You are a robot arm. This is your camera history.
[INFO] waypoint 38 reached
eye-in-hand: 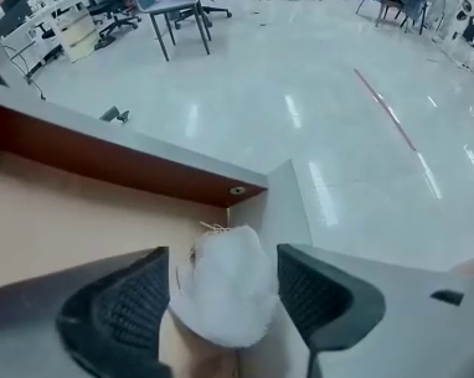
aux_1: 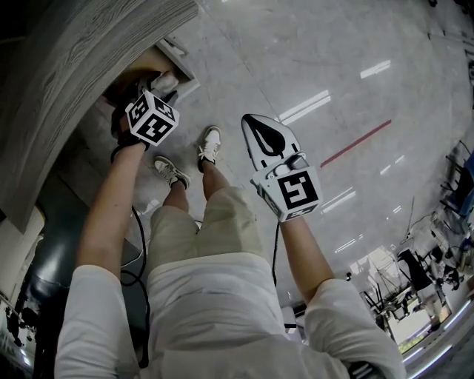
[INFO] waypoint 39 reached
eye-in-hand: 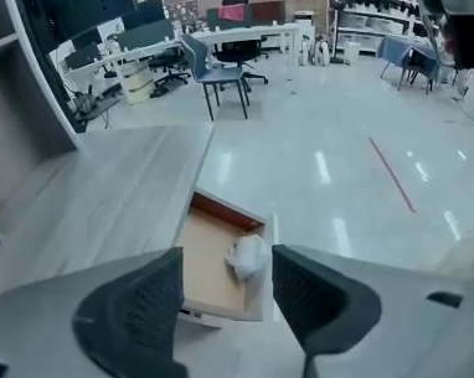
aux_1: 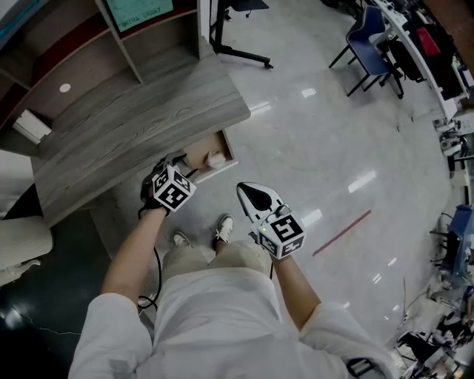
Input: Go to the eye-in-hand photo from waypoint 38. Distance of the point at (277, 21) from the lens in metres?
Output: The range from the camera to the point at (277, 21) is 1.54 m.
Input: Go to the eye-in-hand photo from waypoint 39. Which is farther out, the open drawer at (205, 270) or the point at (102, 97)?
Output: Out of the open drawer at (205, 270) and the point at (102, 97), the one further from the camera is the point at (102, 97).
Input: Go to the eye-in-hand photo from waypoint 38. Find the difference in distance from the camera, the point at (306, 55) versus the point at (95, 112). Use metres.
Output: Seen from the camera, the point at (306, 55) lies further off than the point at (95, 112) by about 0.18 m.
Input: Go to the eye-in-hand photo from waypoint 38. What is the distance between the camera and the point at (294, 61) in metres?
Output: Measured from the camera, the point at (294, 61) is 1.17 m away.
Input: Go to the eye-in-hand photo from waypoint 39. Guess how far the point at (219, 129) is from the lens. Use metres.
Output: The range from the camera to the point at (219, 129) is 1.68 m.
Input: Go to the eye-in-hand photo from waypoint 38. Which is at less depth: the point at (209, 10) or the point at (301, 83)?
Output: Of the point at (209, 10) and the point at (301, 83), nearest the camera position is the point at (301, 83).
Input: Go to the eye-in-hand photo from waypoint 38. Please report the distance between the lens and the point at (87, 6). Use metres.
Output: Looking through the camera, the point at (87, 6) is about 1.23 m away.
